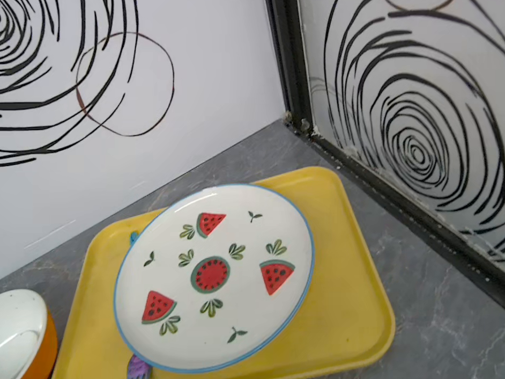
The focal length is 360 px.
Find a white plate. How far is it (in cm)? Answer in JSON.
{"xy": [197, 319], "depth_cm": 33.4}
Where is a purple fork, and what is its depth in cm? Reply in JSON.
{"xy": [139, 370], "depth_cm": 32.2}
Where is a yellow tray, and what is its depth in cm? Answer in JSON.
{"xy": [339, 334], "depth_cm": 29.7}
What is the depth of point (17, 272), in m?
0.468
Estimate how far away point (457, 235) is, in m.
0.383
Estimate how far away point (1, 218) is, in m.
0.462
